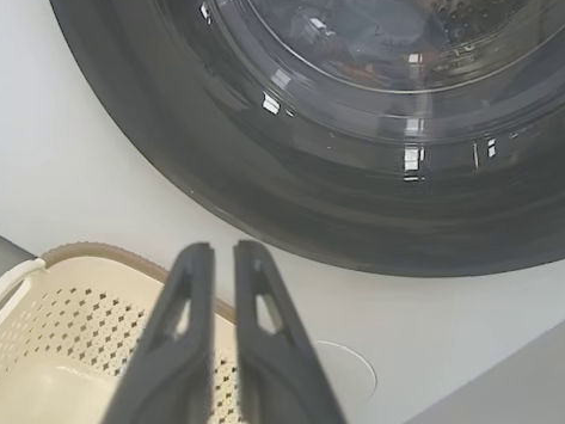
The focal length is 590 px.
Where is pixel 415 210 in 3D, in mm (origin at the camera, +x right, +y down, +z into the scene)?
(100, -1, 449)

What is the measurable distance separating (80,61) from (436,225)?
12.02 inches

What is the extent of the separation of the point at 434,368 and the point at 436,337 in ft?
0.123

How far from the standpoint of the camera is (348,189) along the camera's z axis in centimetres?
45.3

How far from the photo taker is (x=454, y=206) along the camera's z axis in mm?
444

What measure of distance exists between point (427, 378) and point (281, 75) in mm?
308

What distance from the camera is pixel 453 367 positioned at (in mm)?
536

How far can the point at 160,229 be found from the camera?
1.779 feet

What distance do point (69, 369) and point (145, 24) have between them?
33.4 centimetres

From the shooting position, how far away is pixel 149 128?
0.455 metres

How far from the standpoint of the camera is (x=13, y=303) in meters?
0.433

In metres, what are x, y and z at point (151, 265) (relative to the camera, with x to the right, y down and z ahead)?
(-0.115, 0.047, 0.500)

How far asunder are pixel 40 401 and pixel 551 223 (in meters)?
0.452

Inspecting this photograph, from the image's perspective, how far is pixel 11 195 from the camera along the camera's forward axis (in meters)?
0.566

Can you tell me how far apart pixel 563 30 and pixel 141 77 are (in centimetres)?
30.5

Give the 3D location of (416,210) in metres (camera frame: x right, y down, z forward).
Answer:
(0.101, -0.001, 0.448)

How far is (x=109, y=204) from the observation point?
543mm

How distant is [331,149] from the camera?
1.490 feet
